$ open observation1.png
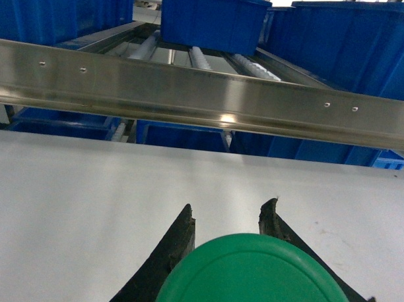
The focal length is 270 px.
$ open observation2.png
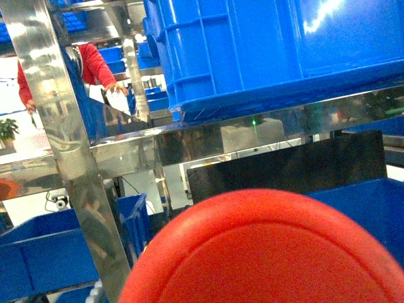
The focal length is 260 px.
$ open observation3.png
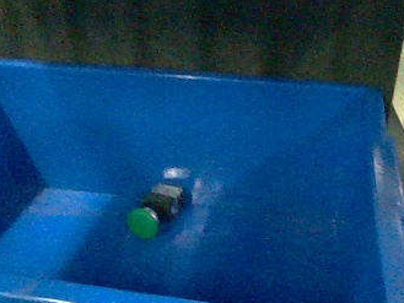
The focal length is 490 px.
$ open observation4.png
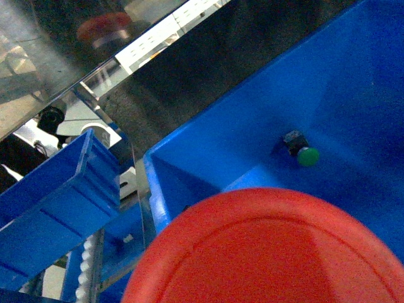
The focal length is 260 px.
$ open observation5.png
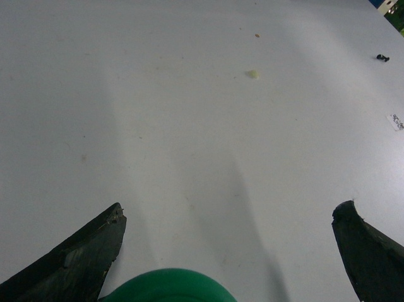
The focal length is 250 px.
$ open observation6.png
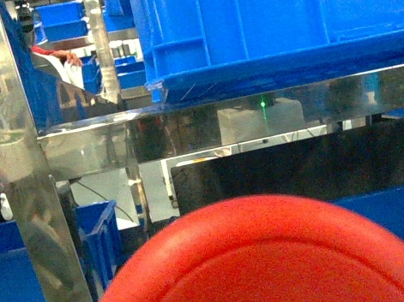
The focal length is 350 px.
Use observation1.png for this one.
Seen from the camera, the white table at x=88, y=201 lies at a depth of 398mm.
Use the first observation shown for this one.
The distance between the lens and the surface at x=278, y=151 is 884mm.
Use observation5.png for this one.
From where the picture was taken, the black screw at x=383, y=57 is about 301mm away.
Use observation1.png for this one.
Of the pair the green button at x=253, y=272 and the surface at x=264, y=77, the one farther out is the surface at x=264, y=77.
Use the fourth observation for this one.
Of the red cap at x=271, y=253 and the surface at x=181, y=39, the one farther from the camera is the surface at x=181, y=39.
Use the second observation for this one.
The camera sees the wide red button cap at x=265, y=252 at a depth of 97mm.
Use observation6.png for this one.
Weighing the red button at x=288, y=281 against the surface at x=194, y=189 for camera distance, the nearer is the red button at x=288, y=281.
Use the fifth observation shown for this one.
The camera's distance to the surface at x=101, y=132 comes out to 147mm.
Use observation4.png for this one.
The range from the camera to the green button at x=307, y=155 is 431mm.
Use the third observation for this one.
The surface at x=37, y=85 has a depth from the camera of 586mm.
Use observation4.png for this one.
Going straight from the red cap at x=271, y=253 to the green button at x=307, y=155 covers 383mm.
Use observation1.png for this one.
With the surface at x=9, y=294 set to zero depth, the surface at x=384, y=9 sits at 170mm.
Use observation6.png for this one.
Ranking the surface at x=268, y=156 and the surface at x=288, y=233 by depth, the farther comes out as the surface at x=268, y=156.
